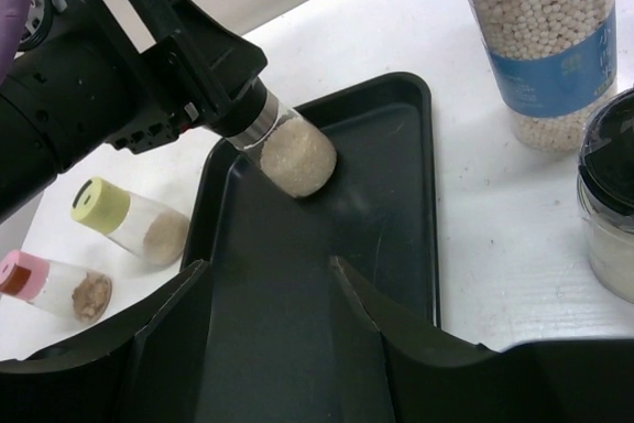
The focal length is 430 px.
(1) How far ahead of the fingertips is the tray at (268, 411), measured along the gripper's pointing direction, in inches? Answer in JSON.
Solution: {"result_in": 0.4}
